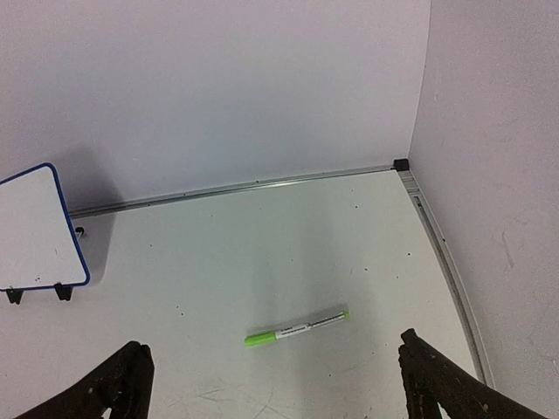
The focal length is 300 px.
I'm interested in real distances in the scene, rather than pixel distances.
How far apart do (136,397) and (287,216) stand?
0.43 m

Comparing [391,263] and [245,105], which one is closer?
[391,263]

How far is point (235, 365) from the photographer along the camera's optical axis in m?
0.35

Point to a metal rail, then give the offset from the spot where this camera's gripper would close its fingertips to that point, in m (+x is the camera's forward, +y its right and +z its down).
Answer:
[263,184], offset (0.478, -0.021, -0.099)

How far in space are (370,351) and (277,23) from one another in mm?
457

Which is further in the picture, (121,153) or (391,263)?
(121,153)

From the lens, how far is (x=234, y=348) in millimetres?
367

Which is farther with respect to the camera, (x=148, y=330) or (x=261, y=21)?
(x=148, y=330)

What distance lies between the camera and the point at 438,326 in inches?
13.40

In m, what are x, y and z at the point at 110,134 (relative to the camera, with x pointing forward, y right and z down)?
(0.484, -0.298, -0.137)

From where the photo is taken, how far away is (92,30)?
1.113 ft

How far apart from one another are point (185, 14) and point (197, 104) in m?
0.15

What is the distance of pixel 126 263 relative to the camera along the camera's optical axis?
484mm

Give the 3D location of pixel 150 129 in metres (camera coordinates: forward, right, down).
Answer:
(0.485, -0.215, -0.140)

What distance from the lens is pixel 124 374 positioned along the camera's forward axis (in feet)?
0.24

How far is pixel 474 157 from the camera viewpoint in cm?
33.4

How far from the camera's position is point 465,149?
1.162ft

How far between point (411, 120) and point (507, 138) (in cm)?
25.3
